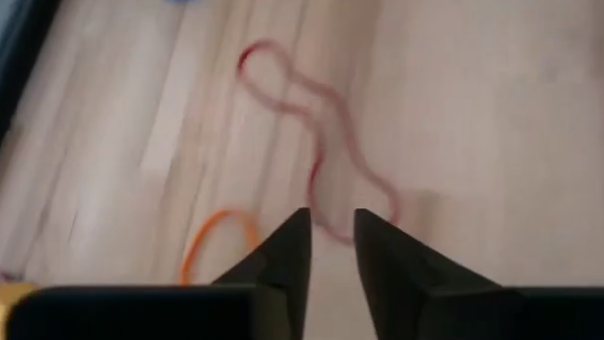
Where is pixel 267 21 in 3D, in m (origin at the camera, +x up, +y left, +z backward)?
(0.101, 0.024, -0.217)

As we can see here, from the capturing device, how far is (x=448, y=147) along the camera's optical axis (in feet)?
0.539

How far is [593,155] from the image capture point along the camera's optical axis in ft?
0.481

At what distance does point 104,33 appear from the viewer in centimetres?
25.7

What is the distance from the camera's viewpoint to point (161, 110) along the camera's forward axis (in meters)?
0.220

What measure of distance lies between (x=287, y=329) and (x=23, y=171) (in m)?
0.272

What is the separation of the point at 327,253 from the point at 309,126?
7.2 centimetres

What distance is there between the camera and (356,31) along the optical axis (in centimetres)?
19.7

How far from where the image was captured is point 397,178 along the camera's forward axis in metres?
0.167

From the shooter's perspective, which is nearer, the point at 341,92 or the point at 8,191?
the point at 341,92

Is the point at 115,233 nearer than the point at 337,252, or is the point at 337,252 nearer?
the point at 337,252

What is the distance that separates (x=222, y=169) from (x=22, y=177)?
0.164 metres

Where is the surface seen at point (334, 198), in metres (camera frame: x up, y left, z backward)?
(-0.015, -0.018, -0.172)

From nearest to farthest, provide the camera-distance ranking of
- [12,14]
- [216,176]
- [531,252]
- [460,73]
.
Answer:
1. [531,252]
2. [460,73]
3. [216,176]
4. [12,14]

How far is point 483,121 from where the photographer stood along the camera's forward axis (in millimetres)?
163

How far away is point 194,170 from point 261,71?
0.076 m

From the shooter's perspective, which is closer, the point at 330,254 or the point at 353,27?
the point at 330,254

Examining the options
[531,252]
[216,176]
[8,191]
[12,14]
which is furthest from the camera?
[12,14]

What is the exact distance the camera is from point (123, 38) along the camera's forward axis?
24.9 cm

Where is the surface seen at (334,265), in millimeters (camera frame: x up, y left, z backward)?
(-48, -17, -163)

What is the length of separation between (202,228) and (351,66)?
130 mm

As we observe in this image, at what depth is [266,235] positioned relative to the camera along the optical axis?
17.7cm
